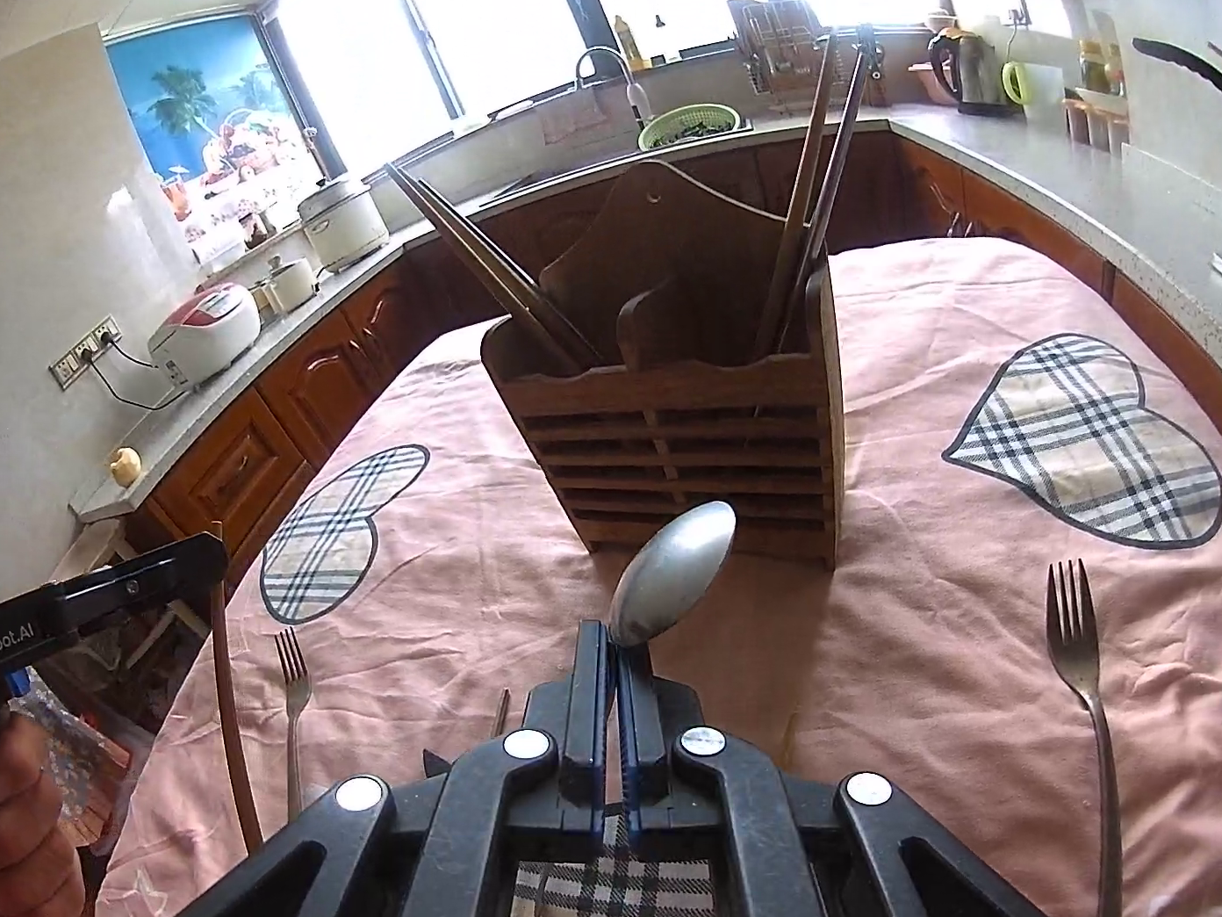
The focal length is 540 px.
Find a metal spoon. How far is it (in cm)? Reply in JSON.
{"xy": [674, 573], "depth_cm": 9.9}
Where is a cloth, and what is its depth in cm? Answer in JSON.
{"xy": [381, 692], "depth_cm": 28.0}
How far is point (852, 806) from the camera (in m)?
0.060
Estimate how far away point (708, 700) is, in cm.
21.8
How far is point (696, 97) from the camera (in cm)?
149.2
